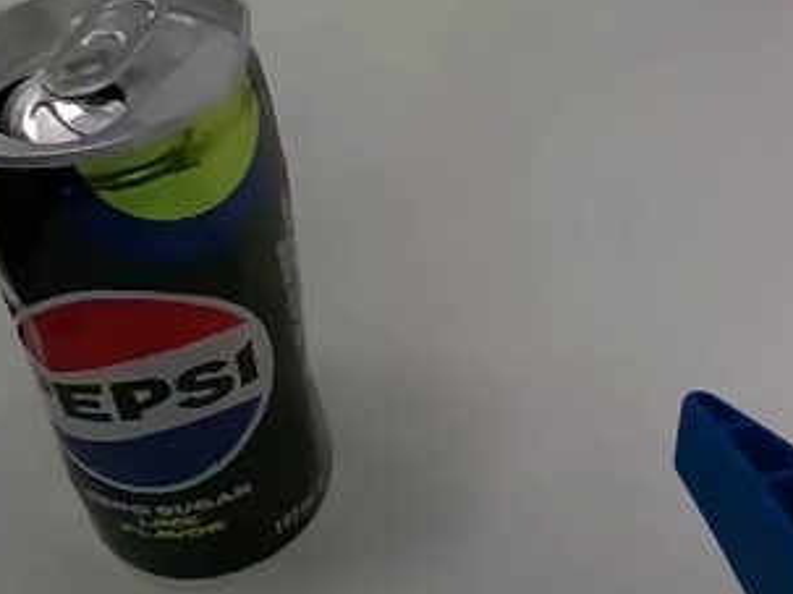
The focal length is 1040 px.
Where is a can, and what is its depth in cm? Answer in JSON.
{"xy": [132, 197], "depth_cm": 14.2}
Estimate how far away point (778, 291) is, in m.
0.237
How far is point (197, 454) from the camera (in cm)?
17.4
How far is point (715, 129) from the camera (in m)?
0.289
